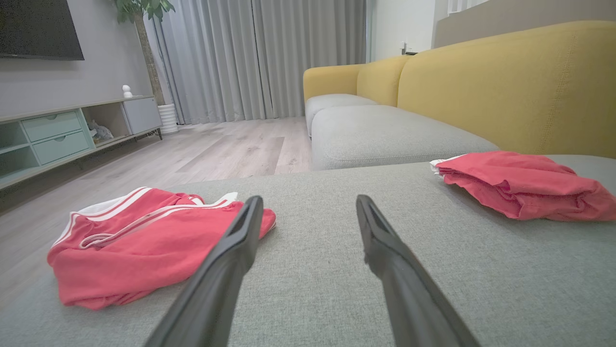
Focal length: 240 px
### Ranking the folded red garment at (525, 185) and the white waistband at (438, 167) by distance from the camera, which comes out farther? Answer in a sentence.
The farther one is the white waistband.

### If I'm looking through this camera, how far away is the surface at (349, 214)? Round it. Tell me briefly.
Around 31 centimetres.

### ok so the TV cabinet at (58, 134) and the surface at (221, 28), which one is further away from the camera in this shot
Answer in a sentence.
The surface at (221, 28) is the more distant one.

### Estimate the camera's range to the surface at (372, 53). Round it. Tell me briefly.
315 centimetres.

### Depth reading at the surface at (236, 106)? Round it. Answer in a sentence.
Its depth is about 367 centimetres.

